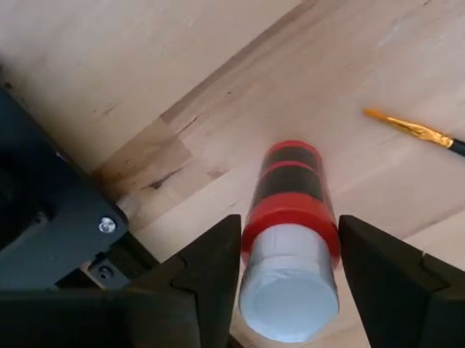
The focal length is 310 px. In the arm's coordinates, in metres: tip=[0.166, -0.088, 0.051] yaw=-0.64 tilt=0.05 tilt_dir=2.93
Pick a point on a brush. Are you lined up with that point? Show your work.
Brush: at (464, 145)
Where the gripper would land: (292, 231)
Error right in the image: about 0.087 m
Error up in the image: about 0.016 m
Image right, in the arm's axes = (cos(yaw), sin(yaw)) = (cos(-0.64), sin(-0.64)) = (0.802, -0.597)
Image up, in the arm's axes = (-sin(yaw), cos(yaw)) = (0.597, 0.802)
Move = error right * image right + error up * image up = 0.087 * (0.802, -0.597) + 0.016 * (0.597, 0.802) = (0.079, -0.039) m
New position = tip + move = (0.166, -0.088) + (0.079, -0.039) = (0.245, -0.127) m
Length of the move = sqrt(0.079^2 + (-0.039)^2) = 0.088 m
Lined up (within 0.02 m)? 0.088 >= 0.02, so no
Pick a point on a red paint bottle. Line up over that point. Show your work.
Red paint bottle: at (289, 217)
Where the gripper would land: (292, 231)
Error right in the image: about -0.002 m
Error up in the image: about 0.012 m
Image right, in the arm's axes = (cos(yaw), sin(yaw)) = (cos(-0.64), sin(-0.64)) = (0.802, -0.597)
Image up, in the arm's axes = (-sin(yaw), cos(yaw)) = (0.597, 0.802)
Move = error right * image right + error up * image up = -0.002 * (0.802, -0.597) + 0.012 * (0.597, 0.802) = (0.006, 0.011) m
New position = tip + move = (0.166, -0.088) + (0.006, 0.011) = (0.172, -0.077) m
Length of the move = sqrt(0.006^2 + 0.011^2) = 0.013 m
Lined up before moving (within 0.02 m)? 0.013 < 0.02, so yes
